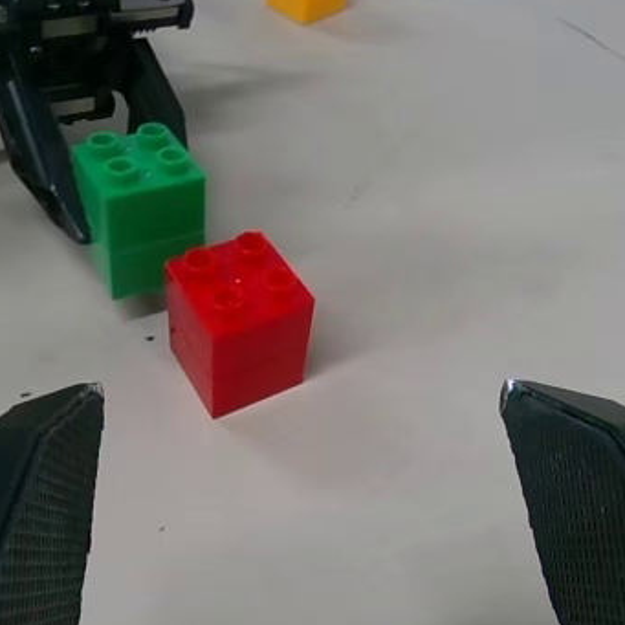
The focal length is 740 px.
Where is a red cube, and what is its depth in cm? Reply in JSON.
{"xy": [237, 301], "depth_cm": 19.1}
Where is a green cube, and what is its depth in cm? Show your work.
Location: (143, 189)
Edge pixels: (131, 135), (162, 286)
Size in pixels = √((162 − 131)² + (286 − 135)²) = 154 px
True size ≈ 4.7 cm
Distance from the camera = focal length × true size ÷ size in pixels = 740 × 4.7 ÷ 154 = 22.6 cm
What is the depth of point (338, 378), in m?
0.226
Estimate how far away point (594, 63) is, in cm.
36.9
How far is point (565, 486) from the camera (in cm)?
8.6
